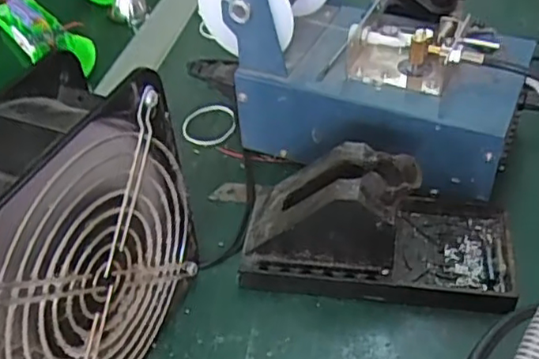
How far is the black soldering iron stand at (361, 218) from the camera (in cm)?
37.4
